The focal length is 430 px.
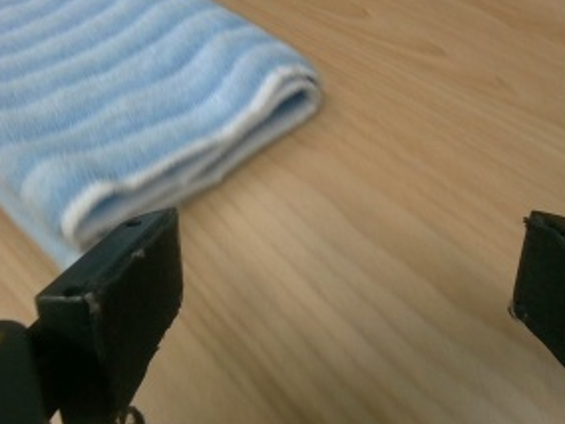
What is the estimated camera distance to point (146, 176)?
14.6 centimetres

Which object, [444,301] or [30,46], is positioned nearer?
[444,301]

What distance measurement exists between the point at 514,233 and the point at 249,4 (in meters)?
0.185

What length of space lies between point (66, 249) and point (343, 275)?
9.4cm

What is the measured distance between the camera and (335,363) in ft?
0.430

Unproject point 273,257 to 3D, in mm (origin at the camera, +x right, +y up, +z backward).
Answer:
(-3, -16, -152)

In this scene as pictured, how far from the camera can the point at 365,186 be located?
0.170 metres

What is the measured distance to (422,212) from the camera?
162 millimetres

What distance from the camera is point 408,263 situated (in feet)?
0.492

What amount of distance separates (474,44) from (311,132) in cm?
11.0

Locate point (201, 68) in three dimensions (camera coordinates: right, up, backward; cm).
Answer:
(-3.2, 5.8, -17.8)

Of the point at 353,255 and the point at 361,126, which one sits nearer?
the point at 353,255

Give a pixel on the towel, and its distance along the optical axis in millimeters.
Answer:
(74,96), 168 millimeters

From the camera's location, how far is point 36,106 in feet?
0.534

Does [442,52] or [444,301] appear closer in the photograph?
[444,301]

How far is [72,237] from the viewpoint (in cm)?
13.9

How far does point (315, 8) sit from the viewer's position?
0.243m

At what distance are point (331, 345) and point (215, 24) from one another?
0.459 ft
